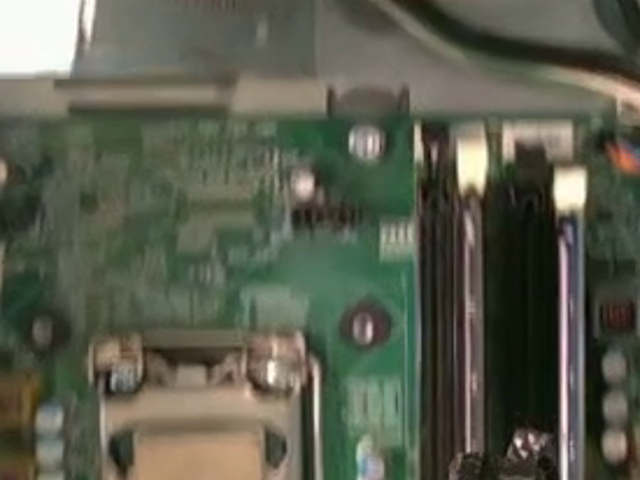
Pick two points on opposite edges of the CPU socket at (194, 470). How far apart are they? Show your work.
Physical span ≈ 5.0 cm
Edge pixels: (100, 476), (316, 463)
Span in the image = sqrt((316 - 100)^2 + (476 - 463)^2) = 216 px
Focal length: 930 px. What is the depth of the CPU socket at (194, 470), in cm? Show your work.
Distance from the camera = focal length * physical span / span in the image = 930 * 5.0 / 216 = 21.5 cm
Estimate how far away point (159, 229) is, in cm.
21.6
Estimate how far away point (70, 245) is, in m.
0.216
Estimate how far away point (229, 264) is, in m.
0.217
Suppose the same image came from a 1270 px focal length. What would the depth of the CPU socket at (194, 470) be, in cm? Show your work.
Distance from the camera = focal length * physical span / span in the image = 1270 * 5.0 / 216 = 29.4 cm
